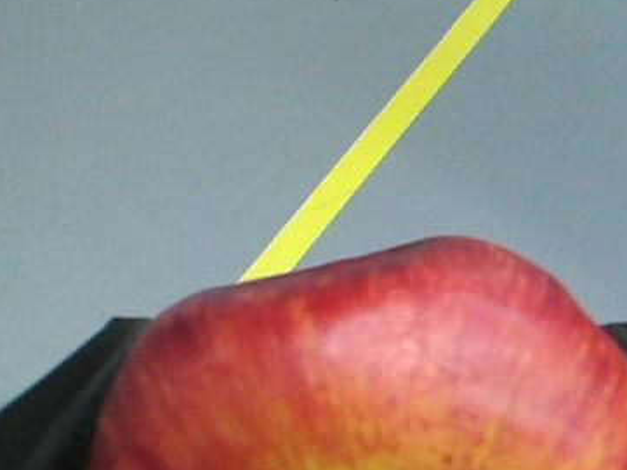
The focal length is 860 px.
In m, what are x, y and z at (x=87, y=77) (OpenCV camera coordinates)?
(-0.391, -0.276, 1.513)

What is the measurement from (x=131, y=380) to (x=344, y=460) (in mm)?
24

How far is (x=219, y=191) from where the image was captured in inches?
53.24

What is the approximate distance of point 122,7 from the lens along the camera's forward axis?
1.579 metres

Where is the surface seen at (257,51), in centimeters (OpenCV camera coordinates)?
(-9.6, -31.8, 147.2)

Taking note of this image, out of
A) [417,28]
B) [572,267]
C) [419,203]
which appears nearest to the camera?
[572,267]

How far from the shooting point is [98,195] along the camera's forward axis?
1392 mm

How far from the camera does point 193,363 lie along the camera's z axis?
0.090 meters

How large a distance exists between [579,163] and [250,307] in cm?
123.1

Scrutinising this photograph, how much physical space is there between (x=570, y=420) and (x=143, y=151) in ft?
4.498

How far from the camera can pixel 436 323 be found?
9.0 cm

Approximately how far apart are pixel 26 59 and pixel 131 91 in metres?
0.220

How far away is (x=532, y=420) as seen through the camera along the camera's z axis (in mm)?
87

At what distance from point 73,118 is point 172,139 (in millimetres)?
187

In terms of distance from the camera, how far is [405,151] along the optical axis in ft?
4.337

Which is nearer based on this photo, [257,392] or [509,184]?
[257,392]

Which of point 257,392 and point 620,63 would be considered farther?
point 620,63

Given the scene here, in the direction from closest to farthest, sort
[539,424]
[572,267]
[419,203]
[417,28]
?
1. [539,424]
2. [572,267]
3. [419,203]
4. [417,28]

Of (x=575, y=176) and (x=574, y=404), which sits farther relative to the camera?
(x=575, y=176)

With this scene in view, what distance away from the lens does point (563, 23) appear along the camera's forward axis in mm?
1378

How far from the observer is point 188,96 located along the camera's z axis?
57.18 inches

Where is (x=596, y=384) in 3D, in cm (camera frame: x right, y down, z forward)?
(3.0, 1.6, 9.0)

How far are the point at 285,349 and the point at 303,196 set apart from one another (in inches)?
48.48
